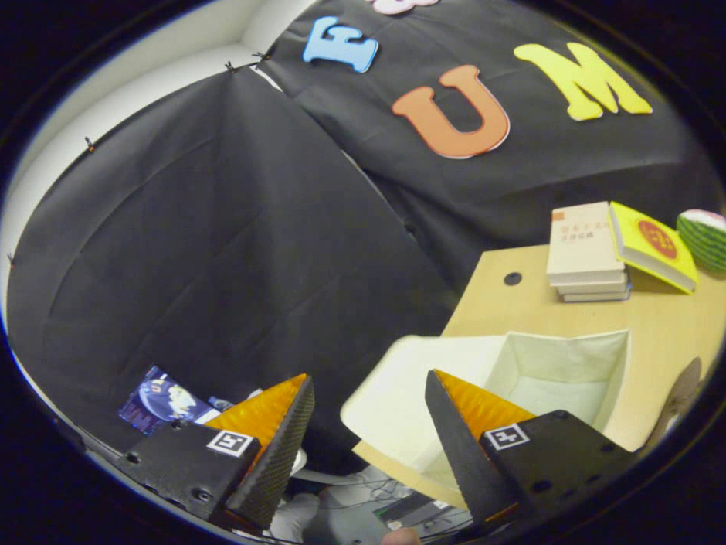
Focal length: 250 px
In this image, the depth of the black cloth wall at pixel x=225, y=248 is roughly 73.8 cm.
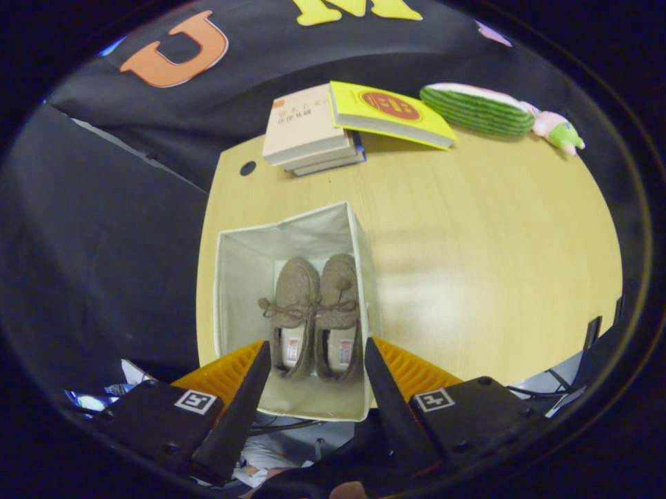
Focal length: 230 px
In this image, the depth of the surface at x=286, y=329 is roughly 36.3 cm.
